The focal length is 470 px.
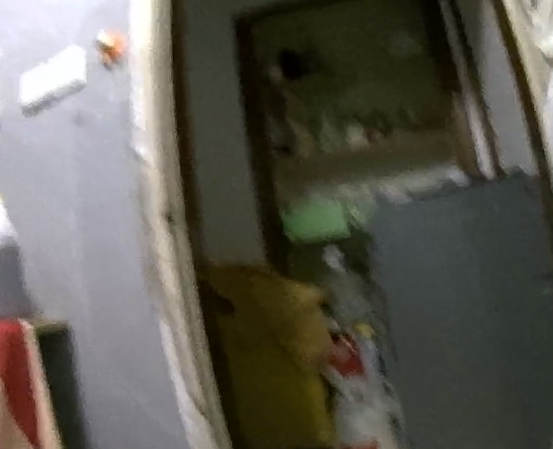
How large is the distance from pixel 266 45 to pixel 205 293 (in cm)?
166.7

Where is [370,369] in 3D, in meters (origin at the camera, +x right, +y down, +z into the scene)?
(0.328, 0.514, 1.593)

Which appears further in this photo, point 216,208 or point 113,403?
point 216,208

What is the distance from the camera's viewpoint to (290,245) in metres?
1.983

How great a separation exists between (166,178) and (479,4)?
1.304 metres

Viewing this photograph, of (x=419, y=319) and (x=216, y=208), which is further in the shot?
(x=216, y=208)

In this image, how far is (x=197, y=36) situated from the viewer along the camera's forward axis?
7.343 ft

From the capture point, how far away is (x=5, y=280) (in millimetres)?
726

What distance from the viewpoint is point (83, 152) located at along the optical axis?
88.3cm

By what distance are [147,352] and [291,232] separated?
118.8cm

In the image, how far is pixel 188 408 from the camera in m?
0.784

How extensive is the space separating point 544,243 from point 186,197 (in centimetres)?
82.4

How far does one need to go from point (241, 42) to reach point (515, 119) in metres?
1.358

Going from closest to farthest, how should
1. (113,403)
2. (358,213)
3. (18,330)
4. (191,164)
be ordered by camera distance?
(18,330), (113,403), (191,164), (358,213)

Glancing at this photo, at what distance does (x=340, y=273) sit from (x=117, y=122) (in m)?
1.099

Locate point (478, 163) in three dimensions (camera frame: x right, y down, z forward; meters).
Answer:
(0.817, -0.281, 1.829)

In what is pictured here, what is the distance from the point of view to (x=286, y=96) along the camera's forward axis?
7.097 ft

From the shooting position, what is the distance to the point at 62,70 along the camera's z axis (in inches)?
36.20

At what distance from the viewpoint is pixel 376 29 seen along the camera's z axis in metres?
2.106

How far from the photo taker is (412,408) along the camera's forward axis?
1.012 meters

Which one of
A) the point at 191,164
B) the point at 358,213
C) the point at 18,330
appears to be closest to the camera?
the point at 18,330

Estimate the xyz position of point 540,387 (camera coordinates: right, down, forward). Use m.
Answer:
(0.629, 0.376, 0.953)
